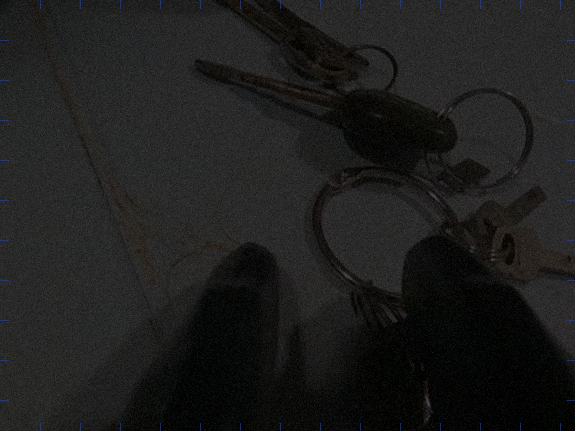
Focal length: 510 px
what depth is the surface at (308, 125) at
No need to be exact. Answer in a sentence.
That's 16 centimetres.
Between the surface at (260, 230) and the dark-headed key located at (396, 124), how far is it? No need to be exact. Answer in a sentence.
The distance is about 5 centimetres.
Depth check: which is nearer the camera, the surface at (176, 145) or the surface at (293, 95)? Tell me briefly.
Closer: the surface at (176, 145)
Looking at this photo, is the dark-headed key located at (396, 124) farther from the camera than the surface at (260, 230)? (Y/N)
Y
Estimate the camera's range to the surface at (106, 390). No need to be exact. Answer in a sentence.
It's about 9 centimetres away.
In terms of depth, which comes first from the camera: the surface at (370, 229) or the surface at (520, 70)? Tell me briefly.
The surface at (370, 229), by the look of it.
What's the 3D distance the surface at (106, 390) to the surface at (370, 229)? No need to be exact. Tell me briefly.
~8 centimetres
